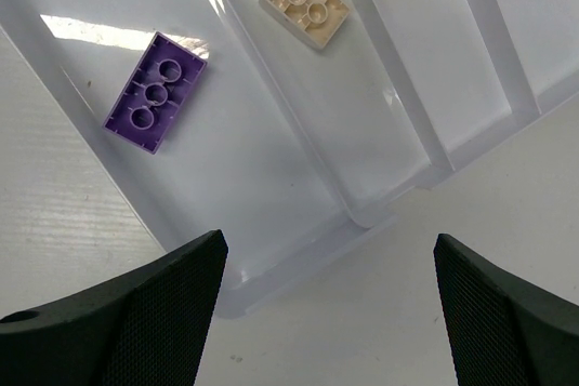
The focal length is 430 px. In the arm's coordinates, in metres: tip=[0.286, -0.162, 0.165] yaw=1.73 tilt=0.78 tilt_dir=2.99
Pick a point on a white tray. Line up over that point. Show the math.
White tray: at (487, 24)
Spot straight below the gripper: (273, 181)
Offset right in the picture ≈ 0.155 m
Offset up in the picture ≈ 0.115 m
Picture right, in the arm's axes = (cos(yaw), sin(yaw)) = (cos(1.73), sin(1.73)) = (-0.159, 0.987)
Picture up, in the arm's axes = (-sin(yaw), cos(yaw)) = (-0.987, -0.159)
Move = offset right * picture right + offset up * picture up = 0.155 * (-0.159, 0.987) + 0.115 * (-0.987, -0.159) = (-0.138, 0.135) m
Goal = tip + move = (0.286, -0.162) + (-0.138, 0.135) = (0.148, -0.027) m
Length of the move = sqrt((-0.138)^2 + 0.135^2) = 0.193 m
Lined up before moving (within 0.02 m)? 0.193 >= 0.02, so no
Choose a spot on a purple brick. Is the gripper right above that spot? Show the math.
Purple brick: at (167, 72)
Spot straight below the gripper: (273, 181)
Offset right in the picture ≈ -0.064 m
Offset up in the picture ≈ 0.069 m
Picture right, in the arm's axes = (cos(yaw), sin(yaw)) = (cos(1.73), sin(1.73)) = (-0.159, 0.987)
Picture up, in the arm's axes = (-sin(yaw), cos(yaw)) = (-0.987, -0.159)
Move = offset right * picture right + offset up * picture up = -0.064 * (-0.159, 0.987) + 0.069 * (-0.987, -0.159) = (-0.058, -0.074) m
Goal = tip + move = (0.286, -0.162) + (-0.058, -0.074) = (0.228, -0.236) m
Length of the move = sqrt((-0.058)^2 + (-0.074)^2) = 0.094 m
Lined up (within 0.02 m)? 0.094 >= 0.02, so no
